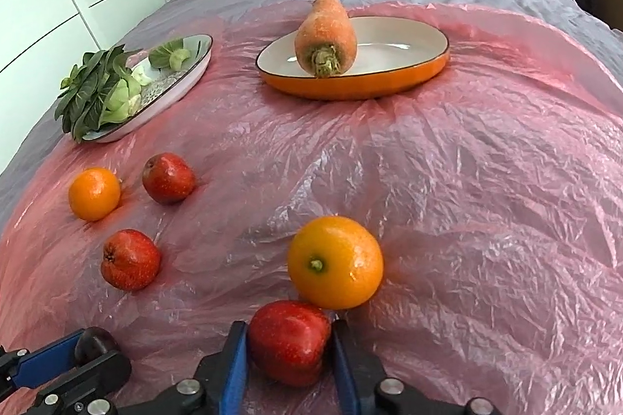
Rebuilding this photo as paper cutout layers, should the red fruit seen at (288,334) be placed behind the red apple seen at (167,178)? no
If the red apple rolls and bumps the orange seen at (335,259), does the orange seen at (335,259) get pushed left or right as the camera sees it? right
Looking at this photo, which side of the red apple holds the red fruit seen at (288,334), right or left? right
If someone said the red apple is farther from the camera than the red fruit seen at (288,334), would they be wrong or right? right
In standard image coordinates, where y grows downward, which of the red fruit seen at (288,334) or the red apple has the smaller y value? the red apple
